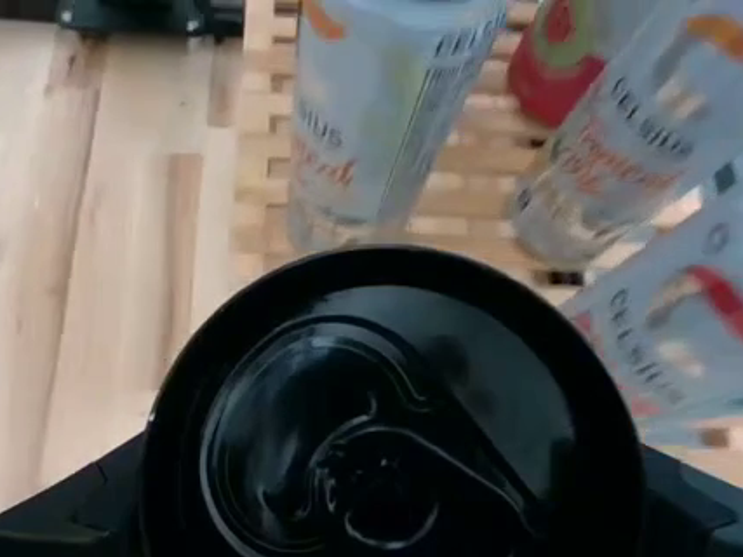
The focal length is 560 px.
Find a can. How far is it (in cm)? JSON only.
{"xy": [726, 63], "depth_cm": 16.0}
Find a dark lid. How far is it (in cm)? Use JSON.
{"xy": [413, 402], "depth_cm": 7.6}
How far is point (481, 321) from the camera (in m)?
0.078
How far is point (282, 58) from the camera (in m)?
0.308
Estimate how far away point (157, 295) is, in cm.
43.1
